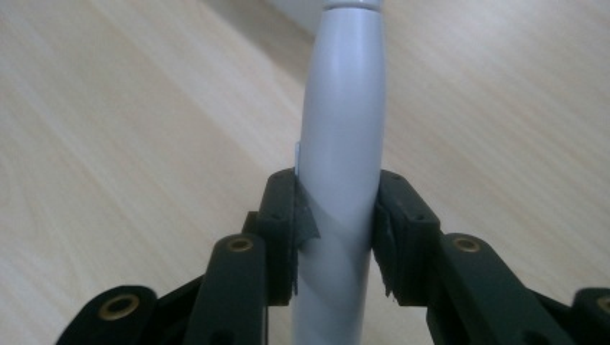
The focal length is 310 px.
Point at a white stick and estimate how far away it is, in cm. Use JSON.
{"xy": [343, 144], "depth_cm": 8.4}
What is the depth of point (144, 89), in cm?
21.9
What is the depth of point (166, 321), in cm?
6.1
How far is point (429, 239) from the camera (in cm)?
7.2
